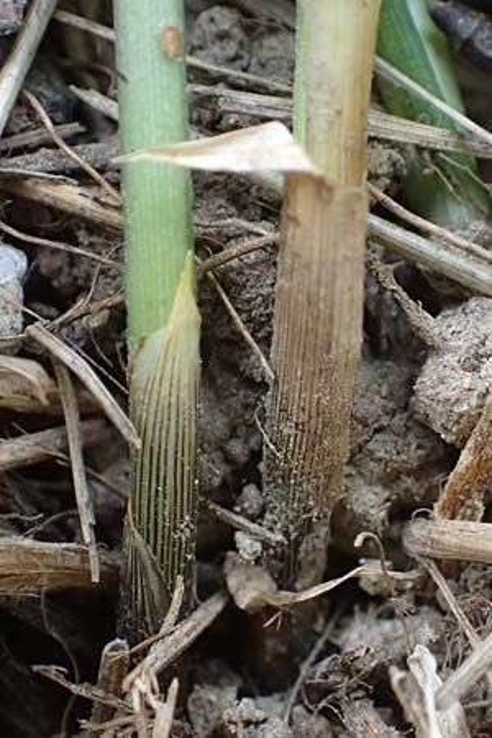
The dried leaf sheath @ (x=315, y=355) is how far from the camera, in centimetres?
9.3 centimetres.
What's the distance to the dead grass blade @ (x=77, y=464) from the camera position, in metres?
0.101 metres.
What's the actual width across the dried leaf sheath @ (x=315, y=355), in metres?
0.005 metres.
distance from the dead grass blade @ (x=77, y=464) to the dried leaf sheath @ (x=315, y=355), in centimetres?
2.0 centimetres.
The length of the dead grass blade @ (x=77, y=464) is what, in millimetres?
15 millimetres.
